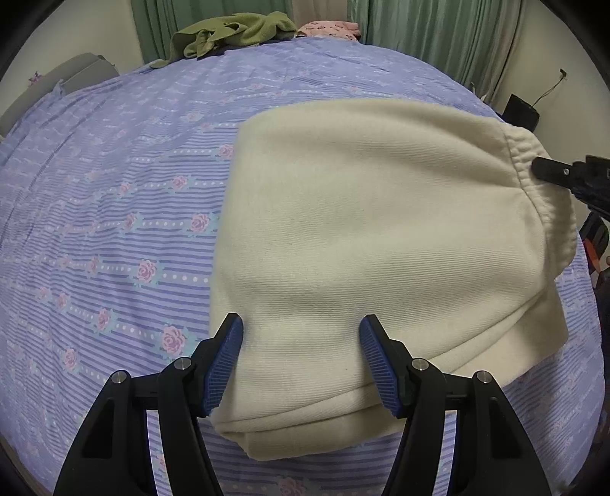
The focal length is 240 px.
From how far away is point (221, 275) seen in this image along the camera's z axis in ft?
0.412

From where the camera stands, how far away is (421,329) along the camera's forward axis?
0.108 metres

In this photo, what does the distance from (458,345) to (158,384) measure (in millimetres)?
143

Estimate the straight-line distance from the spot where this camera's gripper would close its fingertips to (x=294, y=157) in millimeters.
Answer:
103

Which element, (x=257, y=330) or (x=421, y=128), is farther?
(x=421, y=128)

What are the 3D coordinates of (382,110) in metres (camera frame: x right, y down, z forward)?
(0.059, -0.111, 0.142)

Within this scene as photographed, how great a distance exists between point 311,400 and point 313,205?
0.337 ft

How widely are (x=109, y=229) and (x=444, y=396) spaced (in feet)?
0.985

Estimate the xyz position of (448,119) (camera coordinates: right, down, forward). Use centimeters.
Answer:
(10.9, -10.5, 12.7)

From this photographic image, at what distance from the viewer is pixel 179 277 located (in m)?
0.167

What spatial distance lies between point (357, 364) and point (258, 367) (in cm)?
4.7

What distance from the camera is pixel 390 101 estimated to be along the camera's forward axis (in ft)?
0.457

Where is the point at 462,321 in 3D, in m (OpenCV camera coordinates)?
(0.089, 0.035, 0.106)

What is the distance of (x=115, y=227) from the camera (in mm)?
192

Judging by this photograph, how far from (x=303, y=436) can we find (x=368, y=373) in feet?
0.154

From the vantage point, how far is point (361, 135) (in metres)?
0.138

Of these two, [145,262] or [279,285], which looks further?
[145,262]

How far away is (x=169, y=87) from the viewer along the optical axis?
384 mm

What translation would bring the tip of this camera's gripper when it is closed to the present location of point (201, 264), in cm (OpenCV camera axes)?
(-8.0, -3.1, 4.2)

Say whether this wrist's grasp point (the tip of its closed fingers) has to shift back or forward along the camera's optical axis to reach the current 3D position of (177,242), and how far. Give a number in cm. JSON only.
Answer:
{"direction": "forward", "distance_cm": 5.2}

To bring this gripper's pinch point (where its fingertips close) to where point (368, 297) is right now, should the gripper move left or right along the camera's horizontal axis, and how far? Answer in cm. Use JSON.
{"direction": "right", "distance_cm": 3.3}

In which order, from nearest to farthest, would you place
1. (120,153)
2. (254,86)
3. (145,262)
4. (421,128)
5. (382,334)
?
(382,334)
(421,128)
(145,262)
(120,153)
(254,86)

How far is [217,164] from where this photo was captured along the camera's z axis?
0.744 ft

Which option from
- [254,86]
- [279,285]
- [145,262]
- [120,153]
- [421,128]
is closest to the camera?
[279,285]

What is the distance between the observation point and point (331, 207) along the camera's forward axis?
0.130m

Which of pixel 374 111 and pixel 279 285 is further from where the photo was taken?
pixel 374 111

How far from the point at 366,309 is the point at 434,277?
0.041 m
